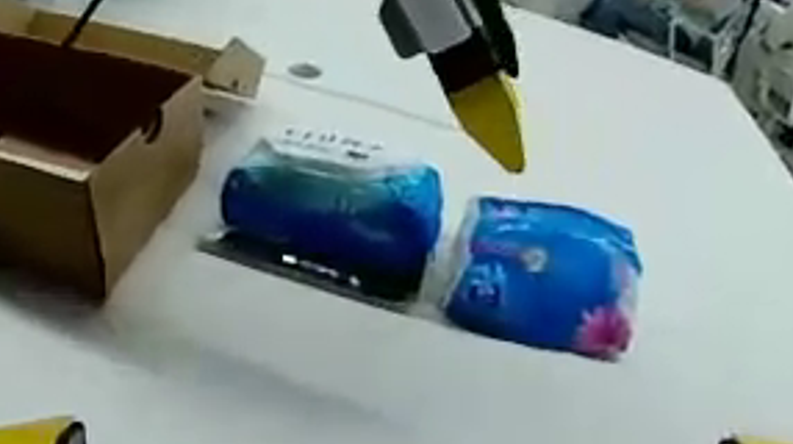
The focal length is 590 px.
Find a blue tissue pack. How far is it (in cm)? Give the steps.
Pixel: (544, 273)
Endpoints: (532, 348), (558, 206)
Size in pixels = sqrt((558 - 532)**2 + (348 - 206)**2) = 144 px
Real size ~ 9.9 cm
Depth = focal length * real size / size in pixels = 590 * 9.9 / 144 = 40.6 cm
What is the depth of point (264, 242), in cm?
39.0
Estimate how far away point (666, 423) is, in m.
0.329
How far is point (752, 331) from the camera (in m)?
0.422
